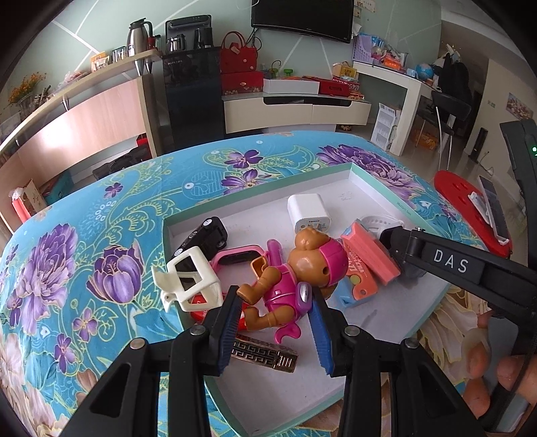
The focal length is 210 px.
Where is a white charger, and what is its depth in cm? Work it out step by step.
Location: (309, 211)
Edge pixels: (288, 213), (328, 213)
Size in pixels = 328 - 288 = 40 px
Real size ≈ 4.5 cm
Distance from the camera = focal length * real size / size in pixels = 210 * 4.5 / 40 = 23.6 cm
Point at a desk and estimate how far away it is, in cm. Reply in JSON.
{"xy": [100, 235], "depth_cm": 22.2}
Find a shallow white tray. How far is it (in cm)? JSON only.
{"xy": [365, 188], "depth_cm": 29.5}
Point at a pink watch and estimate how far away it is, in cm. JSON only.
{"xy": [238, 255], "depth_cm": 19.4}
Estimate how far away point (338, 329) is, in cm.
8.0
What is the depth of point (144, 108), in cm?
63.6
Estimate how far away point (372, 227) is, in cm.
24.3
